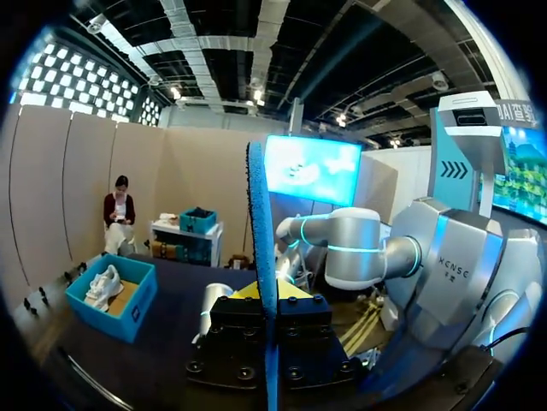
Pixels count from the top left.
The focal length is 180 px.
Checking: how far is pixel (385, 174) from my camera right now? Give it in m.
Looks like 2.37 meters.
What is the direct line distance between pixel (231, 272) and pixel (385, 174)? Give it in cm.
259 centimeters or so.
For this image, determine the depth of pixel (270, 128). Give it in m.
Somewhere near 6.92 meters.
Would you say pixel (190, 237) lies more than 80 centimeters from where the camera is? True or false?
True.
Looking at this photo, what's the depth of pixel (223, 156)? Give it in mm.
It's about 2257 millimeters away.
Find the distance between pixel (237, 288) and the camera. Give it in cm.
Roughly 88 centimeters from the viewpoint.
